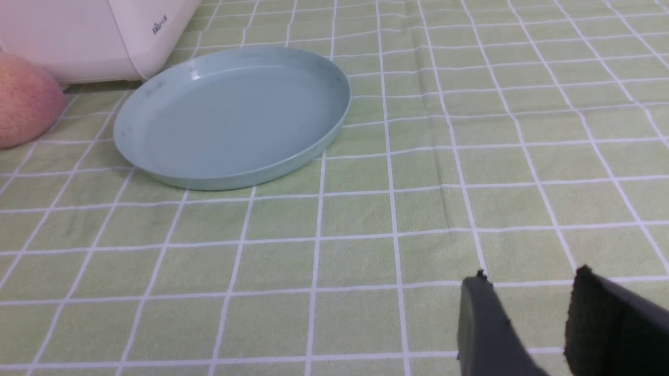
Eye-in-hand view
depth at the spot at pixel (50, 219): 0.33 m
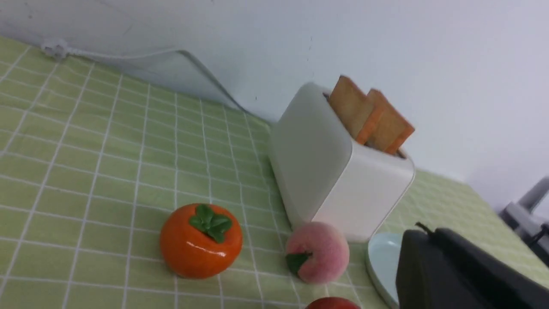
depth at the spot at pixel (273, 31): 0.78 m
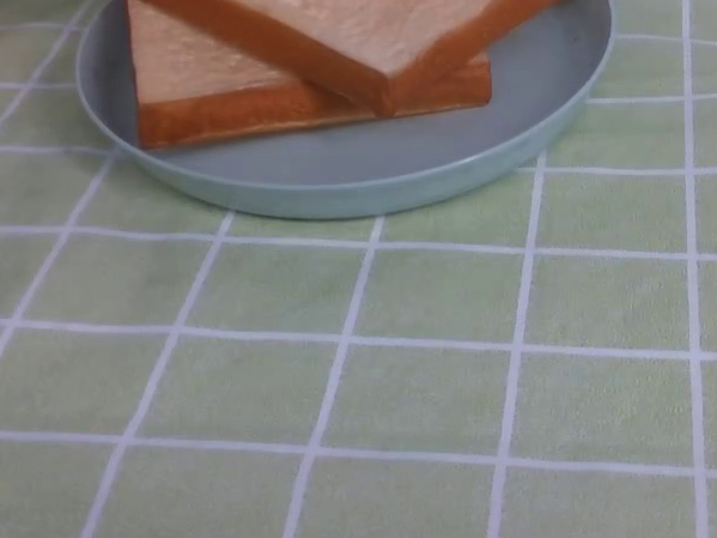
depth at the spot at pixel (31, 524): 0.27 m
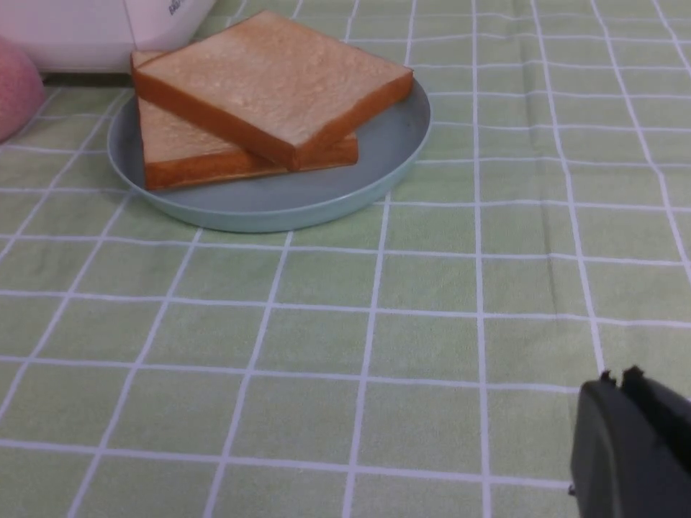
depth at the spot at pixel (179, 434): 0.25 m
